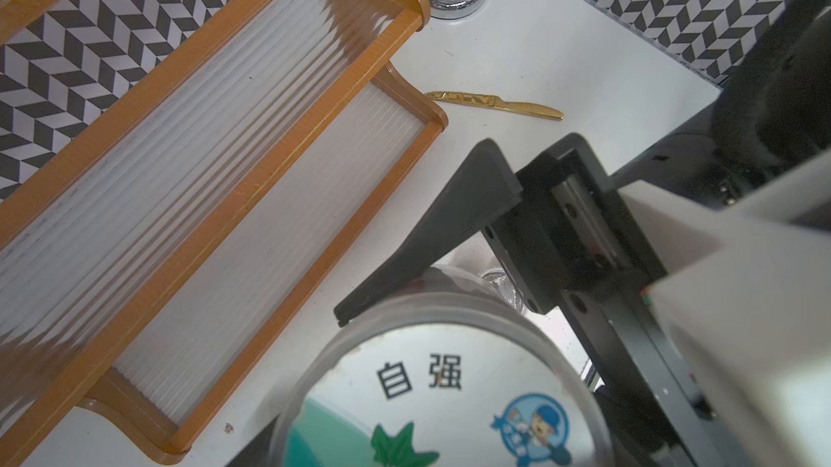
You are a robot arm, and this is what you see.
How far is the gold utensil at (478, 100) beyond where the jaws currently end, along the gripper axis?
43.8 centimetres.
My fingers vs the gold utensil at (478, 100): how far apart, left to right?
Right: 8.2 centimetres.
How far is the gold utensil at (478, 100) displaced vertically from the end effector's aim, in the end effector frame?
Up: 5.3 centimetres.
